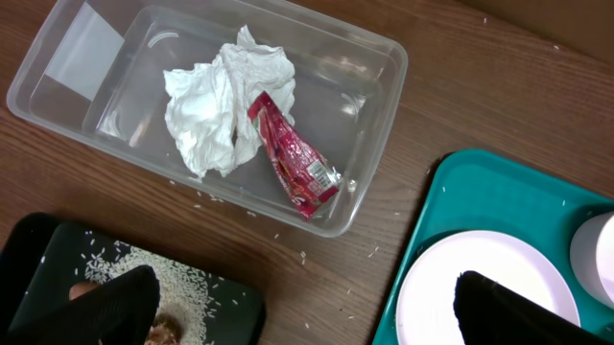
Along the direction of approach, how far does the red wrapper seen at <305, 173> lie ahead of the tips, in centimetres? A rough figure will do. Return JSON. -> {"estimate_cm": 24}
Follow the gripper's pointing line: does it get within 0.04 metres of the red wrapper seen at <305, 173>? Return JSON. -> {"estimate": false}
